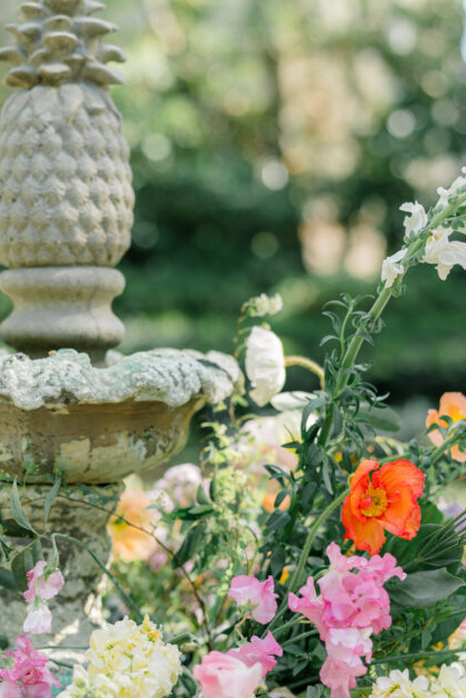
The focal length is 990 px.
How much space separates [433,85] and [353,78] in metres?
0.96

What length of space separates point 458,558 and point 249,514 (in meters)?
0.33

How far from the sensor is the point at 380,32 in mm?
11091

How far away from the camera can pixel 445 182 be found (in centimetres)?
1098

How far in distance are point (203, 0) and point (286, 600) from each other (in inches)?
397

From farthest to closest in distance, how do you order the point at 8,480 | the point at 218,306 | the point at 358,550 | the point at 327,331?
1. the point at 218,306
2. the point at 327,331
3. the point at 8,480
4. the point at 358,550

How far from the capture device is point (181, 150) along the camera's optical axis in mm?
10551

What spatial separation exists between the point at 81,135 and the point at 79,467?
48 centimetres

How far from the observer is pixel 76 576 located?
1.48 meters

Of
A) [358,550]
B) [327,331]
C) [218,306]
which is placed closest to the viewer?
[358,550]

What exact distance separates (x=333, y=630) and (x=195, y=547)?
361 millimetres

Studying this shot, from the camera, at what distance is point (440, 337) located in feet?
28.7

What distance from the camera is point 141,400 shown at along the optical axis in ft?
4.20

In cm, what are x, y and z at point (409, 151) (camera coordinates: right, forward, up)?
(186, 1044, 208)

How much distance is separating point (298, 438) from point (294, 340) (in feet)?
23.1

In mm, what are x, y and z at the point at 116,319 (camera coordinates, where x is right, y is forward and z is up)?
(-181, 1559, 45)

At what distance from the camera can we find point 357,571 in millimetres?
1116

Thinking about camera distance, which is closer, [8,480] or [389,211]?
[8,480]

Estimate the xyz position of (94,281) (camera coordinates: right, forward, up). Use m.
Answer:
(-0.20, 1.48, 0.10)

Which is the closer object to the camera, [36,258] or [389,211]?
[36,258]

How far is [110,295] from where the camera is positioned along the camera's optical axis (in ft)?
5.05

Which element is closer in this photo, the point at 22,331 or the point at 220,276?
the point at 22,331

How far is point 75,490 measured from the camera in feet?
4.44
